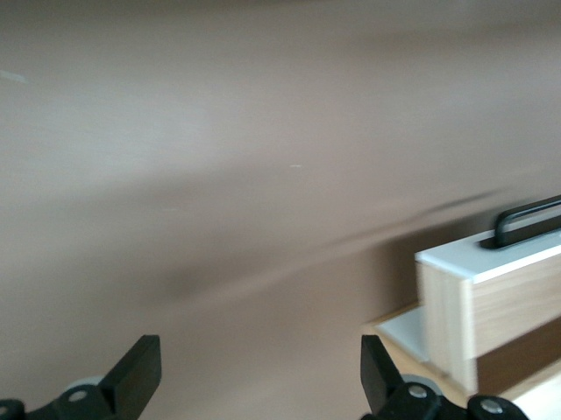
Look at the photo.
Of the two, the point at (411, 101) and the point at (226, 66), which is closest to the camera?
point at (226, 66)
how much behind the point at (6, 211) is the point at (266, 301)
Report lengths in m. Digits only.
0.120
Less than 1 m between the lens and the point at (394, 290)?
Yep.
